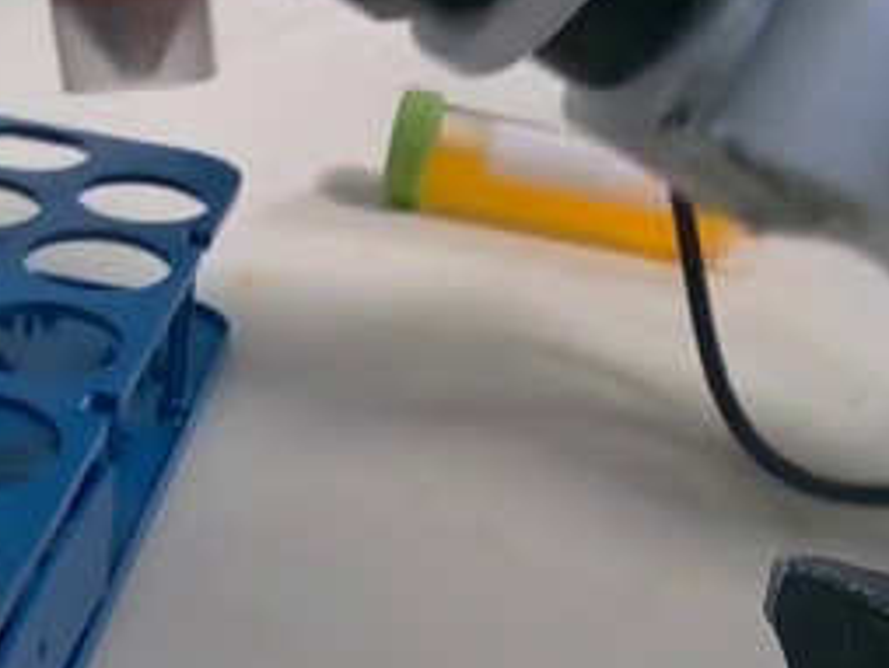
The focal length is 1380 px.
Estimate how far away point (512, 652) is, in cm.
24.8
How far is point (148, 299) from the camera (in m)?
0.251
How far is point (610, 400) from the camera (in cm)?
33.4
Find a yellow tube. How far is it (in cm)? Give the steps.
Pixel: (467, 166)
Edges: (528, 231), (548, 135)
Size in pixels = sqrt((548 - 528)**2 + (231 - 135)**2) = 98 px
Real size ~ 3.0 cm
Depth = focal length * real size / size in pixels = 1380 * 3.0 / 98 = 42.2 cm
